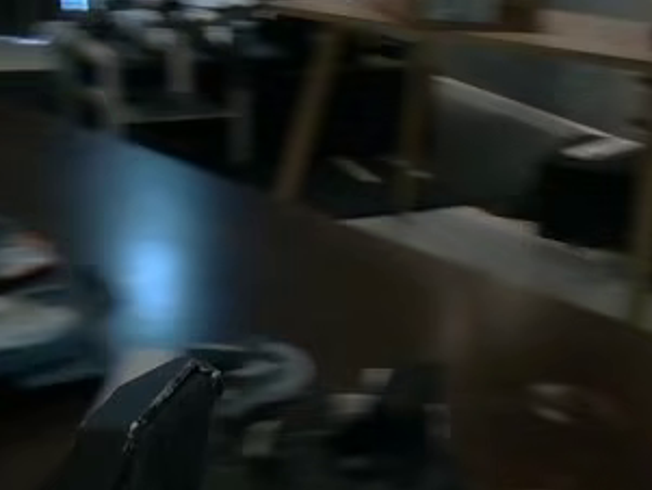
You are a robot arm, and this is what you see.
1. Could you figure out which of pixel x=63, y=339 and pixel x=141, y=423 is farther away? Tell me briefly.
Probably pixel x=63, y=339.
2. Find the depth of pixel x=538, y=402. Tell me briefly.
Pixel x=538, y=402 sits about 46 cm away.
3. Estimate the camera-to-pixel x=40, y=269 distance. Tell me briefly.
About 53 cm.
